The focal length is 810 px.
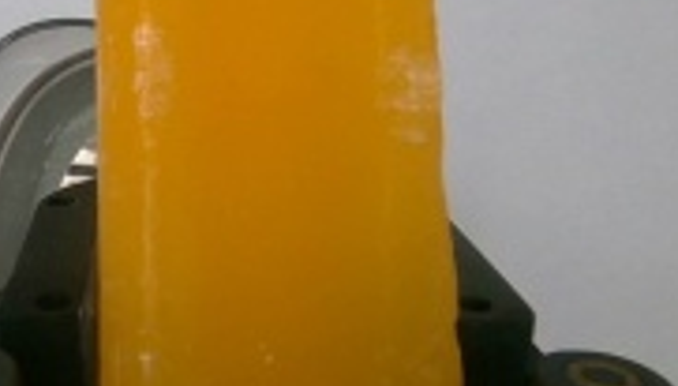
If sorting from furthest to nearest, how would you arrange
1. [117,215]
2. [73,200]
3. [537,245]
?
[537,245], [73,200], [117,215]

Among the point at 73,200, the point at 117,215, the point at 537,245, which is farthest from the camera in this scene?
the point at 537,245

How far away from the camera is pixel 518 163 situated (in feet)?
0.749

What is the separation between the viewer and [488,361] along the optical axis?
85 millimetres

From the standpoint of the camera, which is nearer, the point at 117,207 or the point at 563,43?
the point at 117,207

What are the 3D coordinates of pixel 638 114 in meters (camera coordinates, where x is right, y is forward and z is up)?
(0.076, 0.234, 0.020)

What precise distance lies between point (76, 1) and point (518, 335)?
198mm

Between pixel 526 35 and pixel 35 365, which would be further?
pixel 526 35

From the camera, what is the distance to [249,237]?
7.5cm

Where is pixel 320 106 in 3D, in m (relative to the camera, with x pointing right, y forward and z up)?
(-0.002, 0.079, 0.008)

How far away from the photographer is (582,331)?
217mm

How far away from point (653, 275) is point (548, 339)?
0.101 feet

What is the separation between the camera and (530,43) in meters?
0.239

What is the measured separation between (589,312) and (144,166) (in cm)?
16.8

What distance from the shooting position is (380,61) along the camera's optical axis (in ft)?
0.266

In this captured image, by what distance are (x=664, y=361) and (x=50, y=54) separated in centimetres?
16.7

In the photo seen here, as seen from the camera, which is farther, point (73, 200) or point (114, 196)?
point (73, 200)

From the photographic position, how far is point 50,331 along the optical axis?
7.8 centimetres

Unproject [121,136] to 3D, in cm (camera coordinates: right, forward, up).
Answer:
(-2.1, 7.5, 0.5)

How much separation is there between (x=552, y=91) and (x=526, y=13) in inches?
0.94

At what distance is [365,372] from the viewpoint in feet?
0.246

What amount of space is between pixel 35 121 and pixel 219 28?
0.129 metres

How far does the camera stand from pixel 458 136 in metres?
0.230
